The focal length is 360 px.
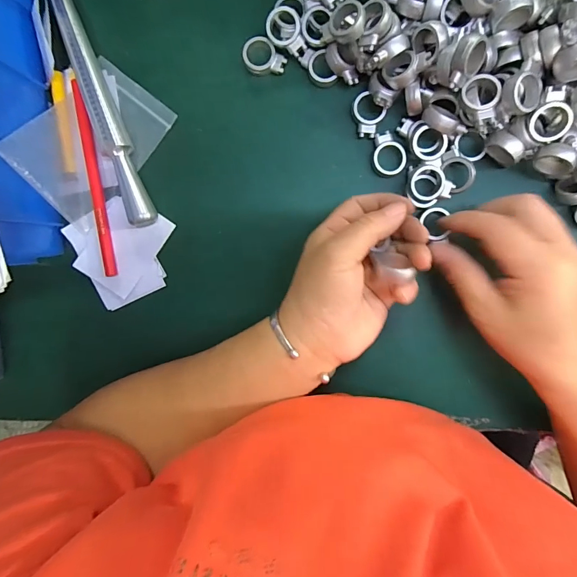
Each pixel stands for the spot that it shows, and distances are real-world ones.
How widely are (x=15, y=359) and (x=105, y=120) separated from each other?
0.23 m

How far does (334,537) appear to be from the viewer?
0.530ft

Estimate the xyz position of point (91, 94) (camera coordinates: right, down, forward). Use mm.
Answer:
(-151, -150, 271)

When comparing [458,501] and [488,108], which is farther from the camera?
[488,108]

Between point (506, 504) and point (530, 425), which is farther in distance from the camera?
point (530, 425)

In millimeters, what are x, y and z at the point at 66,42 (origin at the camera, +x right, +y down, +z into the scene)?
(-171, -191, 271)

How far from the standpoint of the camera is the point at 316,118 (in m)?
0.28

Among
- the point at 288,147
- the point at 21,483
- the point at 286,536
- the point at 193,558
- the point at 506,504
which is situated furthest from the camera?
the point at 288,147

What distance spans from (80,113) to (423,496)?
35.5 centimetres

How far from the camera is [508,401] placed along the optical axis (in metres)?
0.29

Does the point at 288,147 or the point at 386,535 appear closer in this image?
the point at 386,535

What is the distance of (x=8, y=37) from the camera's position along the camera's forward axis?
0.25 meters

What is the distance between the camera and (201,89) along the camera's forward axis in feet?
0.93

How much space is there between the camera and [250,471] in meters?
0.17

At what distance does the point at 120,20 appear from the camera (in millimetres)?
280

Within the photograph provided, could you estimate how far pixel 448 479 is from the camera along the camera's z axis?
211 millimetres

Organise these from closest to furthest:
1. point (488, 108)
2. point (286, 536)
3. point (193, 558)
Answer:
point (193, 558) → point (286, 536) → point (488, 108)

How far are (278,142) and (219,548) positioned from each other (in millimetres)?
257

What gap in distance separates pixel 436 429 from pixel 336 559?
0.418 feet

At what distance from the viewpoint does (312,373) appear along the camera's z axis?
235 millimetres

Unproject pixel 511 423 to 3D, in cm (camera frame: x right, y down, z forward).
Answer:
(17.9, 10.6, 29.2)

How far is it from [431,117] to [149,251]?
9.53 inches

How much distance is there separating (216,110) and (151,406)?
22.6 centimetres
